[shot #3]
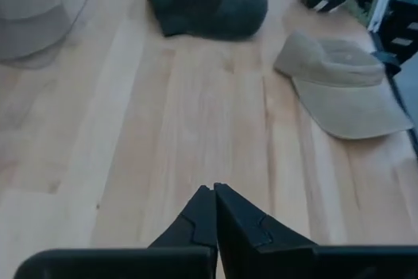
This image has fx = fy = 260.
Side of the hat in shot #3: right.
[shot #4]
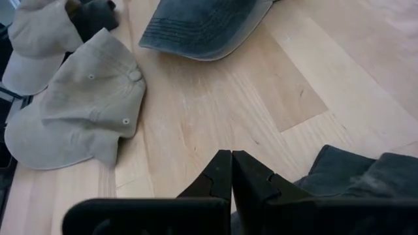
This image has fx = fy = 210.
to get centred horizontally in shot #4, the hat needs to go right.
